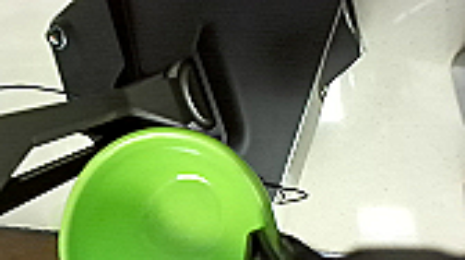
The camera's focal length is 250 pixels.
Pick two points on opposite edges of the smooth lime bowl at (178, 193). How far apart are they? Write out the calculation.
Physical size ≈ 12.2 cm
Edge pixels: (70, 193), (267, 193)
Apparent size = 267 - 70 = 197 px
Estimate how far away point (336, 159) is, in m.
0.713
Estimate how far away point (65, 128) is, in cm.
23.5
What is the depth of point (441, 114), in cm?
59.7
